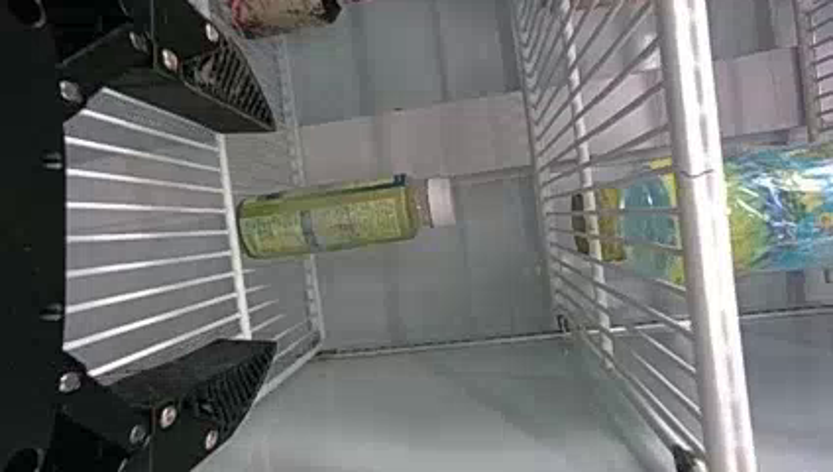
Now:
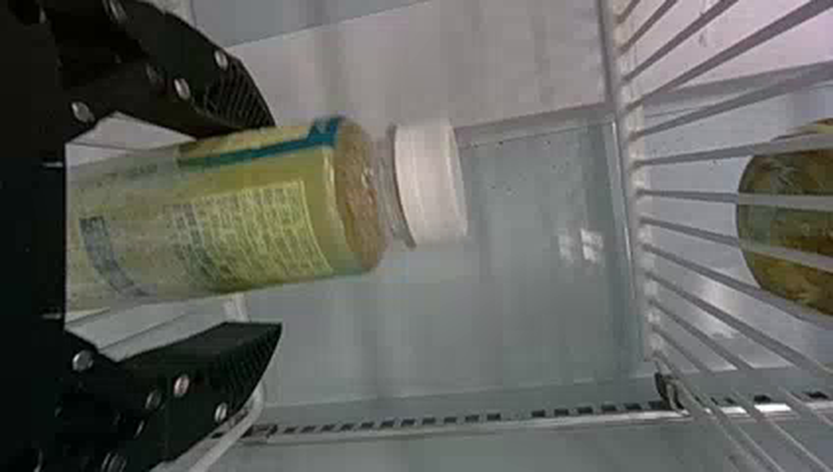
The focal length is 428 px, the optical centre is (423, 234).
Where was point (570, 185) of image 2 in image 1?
[513, 209]
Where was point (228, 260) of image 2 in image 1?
[361, 230]
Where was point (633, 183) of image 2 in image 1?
[545, 209]
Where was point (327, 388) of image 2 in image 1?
[364, 332]
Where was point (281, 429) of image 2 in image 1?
[339, 351]
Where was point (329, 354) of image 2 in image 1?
[367, 310]
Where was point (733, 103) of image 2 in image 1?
[564, 173]
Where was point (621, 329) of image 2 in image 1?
[542, 293]
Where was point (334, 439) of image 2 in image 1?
[374, 355]
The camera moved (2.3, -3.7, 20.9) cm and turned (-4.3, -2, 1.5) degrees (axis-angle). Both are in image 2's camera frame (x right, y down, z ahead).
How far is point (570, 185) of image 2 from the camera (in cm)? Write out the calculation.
Match in image 1: (513, 209)
Lens distortion: small
Without the rotation = (513, 209) rotated by (4.3, 2, -1.5) degrees = (528, 174)
Parallax in x = 528 − 570 = -42 px
Pixels from centre = 528 − 423 = 105 px
Depth = (focal length × move right − pixels from centre × move ahead) ÷ parallax = (428 × 2.3 − 105 × 20.9) ÷ (-42) = (984.4 − 2194.5) ÷ (-42) = -1210.1 ÷ (-42) = 28.8 cm
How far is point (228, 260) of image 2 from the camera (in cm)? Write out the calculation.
Match in image 1: (361, 230)
Lens distortion: small
Without the rotation = (361, 230) rotated by (4.3, 2, -1.5) degrees = (376, 199)
Parallax in x = 376 − 228 = 148 px
Pixels from centre = 376 − 423 = -47 px
Depth = (focal length × move right − pixels from centre × move ahead) ÷ parallax = (428 × 2.3 − (-47) × 20.9) ÷ 148 = (984.4 − (-982.3)) ÷ 148 = 1966.7 ÷ 148 = 13.3 cm
